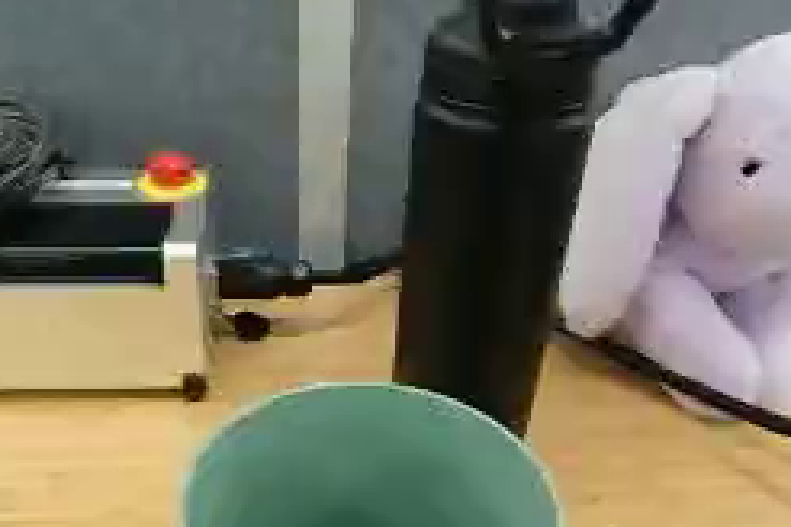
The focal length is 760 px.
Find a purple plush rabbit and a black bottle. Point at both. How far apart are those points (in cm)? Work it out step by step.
Purple plush rabbit: pixel (757, 181), depth ~ 40.6 cm
Black bottle: pixel (506, 101), depth ~ 28.4 cm
Difference across the image ~ 16.8 cm
Depth difference = 40.6 - 28.4 = 12.2 cm
Distance = sqrt(difference across the image**2 + depth difference**2) = sqrt(16.8**2 + 12.2**2) = 20.8 cm
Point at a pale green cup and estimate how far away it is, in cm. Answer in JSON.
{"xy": [371, 522], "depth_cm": 23.6}
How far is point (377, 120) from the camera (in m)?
0.628
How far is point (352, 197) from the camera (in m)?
0.663
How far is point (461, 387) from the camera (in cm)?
36.5
